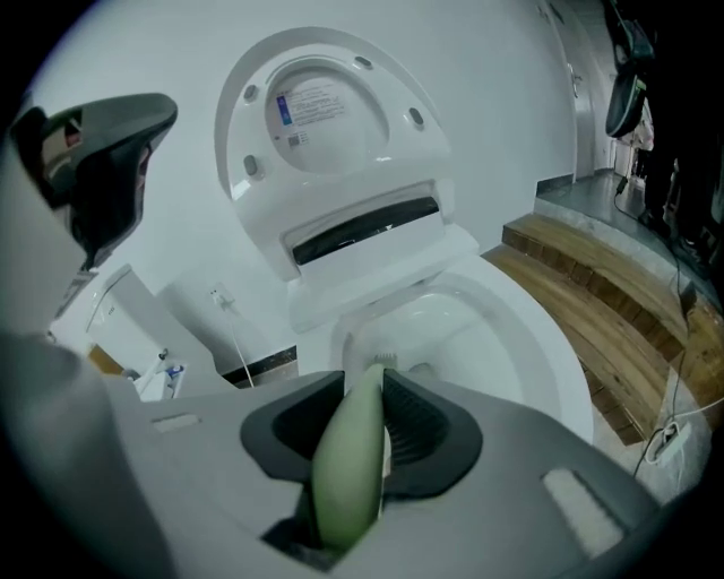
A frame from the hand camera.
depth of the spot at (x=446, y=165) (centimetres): 26.0
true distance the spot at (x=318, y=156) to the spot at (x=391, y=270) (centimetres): 27.1
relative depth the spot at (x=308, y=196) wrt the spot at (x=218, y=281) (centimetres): -20.7
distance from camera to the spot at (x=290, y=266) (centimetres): 28.0
